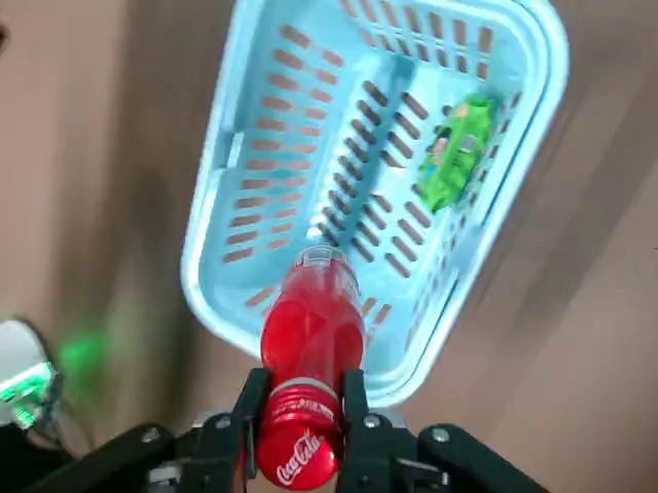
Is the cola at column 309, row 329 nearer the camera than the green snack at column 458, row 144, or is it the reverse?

the cola

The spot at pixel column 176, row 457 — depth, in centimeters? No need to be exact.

10 cm

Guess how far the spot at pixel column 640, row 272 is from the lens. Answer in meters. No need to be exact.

0.39 m

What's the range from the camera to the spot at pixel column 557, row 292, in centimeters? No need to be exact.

42 cm

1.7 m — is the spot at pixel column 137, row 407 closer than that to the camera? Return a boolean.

true

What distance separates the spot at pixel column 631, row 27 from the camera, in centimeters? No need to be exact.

36 cm

